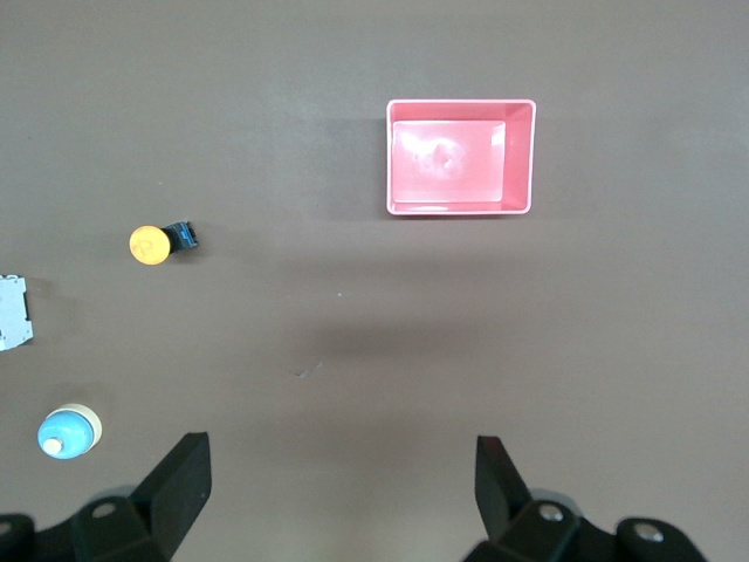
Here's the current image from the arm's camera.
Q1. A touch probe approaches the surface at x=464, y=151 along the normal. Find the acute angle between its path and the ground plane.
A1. Roughly 89°

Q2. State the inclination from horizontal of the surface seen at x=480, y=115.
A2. Roughly 82°

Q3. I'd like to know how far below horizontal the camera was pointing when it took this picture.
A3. Roughly 79°

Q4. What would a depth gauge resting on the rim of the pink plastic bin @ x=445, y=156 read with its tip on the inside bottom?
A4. Roughly 7 centimetres

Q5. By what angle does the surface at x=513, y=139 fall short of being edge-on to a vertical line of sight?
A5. Roughly 6°

